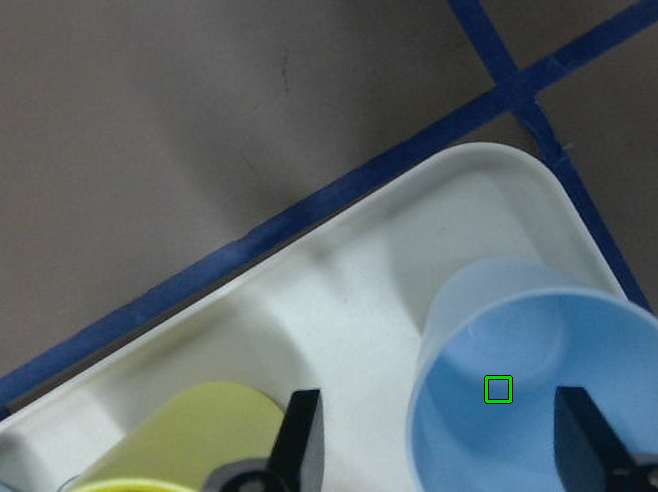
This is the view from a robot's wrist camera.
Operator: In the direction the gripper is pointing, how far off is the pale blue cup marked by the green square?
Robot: 2.5 inches
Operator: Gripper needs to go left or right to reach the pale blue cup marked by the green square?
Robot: right
